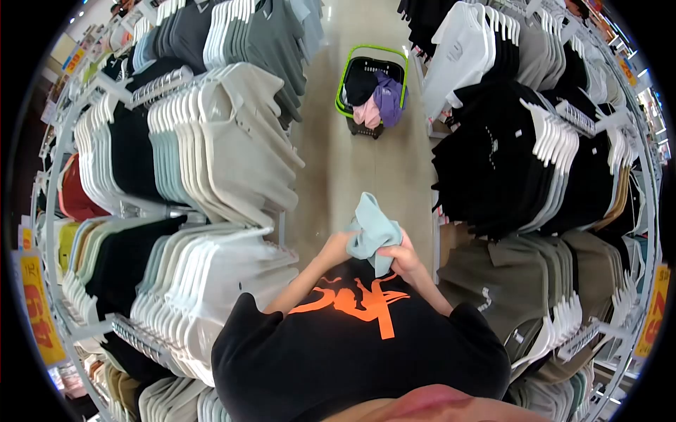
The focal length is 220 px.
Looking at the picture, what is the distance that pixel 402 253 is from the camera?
0.320 metres

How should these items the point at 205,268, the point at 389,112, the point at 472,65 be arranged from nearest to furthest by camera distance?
the point at 205,268 < the point at 472,65 < the point at 389,112

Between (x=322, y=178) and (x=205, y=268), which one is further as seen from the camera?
(x=322, y=178)

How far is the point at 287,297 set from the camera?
433 mm

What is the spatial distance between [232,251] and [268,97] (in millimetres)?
562

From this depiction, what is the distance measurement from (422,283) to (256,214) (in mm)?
481

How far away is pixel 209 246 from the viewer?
1.463 ft

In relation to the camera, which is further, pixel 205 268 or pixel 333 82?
pixel 333 82

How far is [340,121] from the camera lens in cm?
158.7

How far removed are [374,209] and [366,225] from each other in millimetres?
26

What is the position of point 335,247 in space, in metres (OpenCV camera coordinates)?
(-0.020, 0.074, 0.486)

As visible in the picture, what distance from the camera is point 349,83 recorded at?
110.5cm

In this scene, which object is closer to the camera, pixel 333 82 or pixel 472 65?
pixel 472 65

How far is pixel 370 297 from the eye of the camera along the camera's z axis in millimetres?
347

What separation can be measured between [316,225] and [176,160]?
3.865 feet

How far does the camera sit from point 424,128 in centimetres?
150.2

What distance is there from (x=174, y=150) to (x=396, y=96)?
3.594 ft

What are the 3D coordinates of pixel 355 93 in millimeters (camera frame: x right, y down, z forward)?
(59, -651, 1044)

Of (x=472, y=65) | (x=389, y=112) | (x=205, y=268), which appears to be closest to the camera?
(x=205, y=268)

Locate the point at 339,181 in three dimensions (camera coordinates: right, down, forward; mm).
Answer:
(-40, -239, 1565)

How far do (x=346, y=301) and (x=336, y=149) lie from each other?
141.0cm

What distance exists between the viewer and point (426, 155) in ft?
4.906

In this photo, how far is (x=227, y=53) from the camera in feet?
1.647
